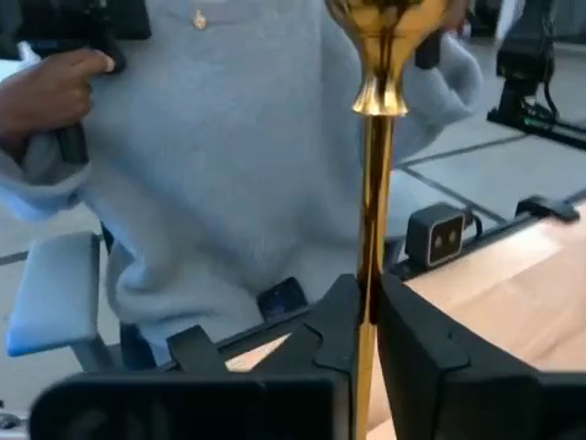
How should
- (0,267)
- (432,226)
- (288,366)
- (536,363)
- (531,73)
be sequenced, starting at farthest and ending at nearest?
(0,267) > (531,73) > (432,226) > (536,363) > (288,366)

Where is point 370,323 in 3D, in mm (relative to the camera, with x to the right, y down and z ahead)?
(20, 26, 99)

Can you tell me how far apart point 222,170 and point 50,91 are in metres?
0.152

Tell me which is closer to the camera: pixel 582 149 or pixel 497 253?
pixel 497 253

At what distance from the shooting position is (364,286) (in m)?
0.098

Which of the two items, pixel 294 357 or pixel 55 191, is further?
pixel 55 191

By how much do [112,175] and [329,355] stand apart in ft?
1.221

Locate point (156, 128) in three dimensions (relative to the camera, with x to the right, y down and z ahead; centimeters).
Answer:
(-12.2, -8.2, 36.9)

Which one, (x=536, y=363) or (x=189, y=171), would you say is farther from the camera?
(x=189, y=171)

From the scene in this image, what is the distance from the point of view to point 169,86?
1.191 feet

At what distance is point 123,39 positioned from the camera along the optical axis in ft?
1.131

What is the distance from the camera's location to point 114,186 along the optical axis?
1.277 ft

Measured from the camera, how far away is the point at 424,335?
6.8 centimetres

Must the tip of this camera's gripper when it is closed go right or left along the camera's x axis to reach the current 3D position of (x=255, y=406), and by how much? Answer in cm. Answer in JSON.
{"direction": "left", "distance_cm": 2.3}

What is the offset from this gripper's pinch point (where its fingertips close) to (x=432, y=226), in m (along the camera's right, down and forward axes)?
(0.100, -0.013, 0.221)

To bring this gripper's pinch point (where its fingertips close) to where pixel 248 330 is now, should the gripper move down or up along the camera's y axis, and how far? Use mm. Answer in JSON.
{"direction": "down", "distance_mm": 68}

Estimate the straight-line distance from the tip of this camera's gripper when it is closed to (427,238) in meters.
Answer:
0.245

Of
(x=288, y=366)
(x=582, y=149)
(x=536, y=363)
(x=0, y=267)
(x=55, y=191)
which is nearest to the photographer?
(x=288, y=366)

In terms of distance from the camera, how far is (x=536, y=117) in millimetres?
684

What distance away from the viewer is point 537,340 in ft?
0.916

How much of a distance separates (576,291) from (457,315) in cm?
11.7

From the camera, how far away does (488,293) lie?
1.074ft

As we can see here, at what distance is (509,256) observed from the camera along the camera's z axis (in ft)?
1.222

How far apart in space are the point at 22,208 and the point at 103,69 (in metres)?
0.143

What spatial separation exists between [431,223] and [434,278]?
5.5 cm

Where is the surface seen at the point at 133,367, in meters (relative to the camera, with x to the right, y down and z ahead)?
(-0.188, 0.175, 0.485)

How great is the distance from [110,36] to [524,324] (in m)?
0.405
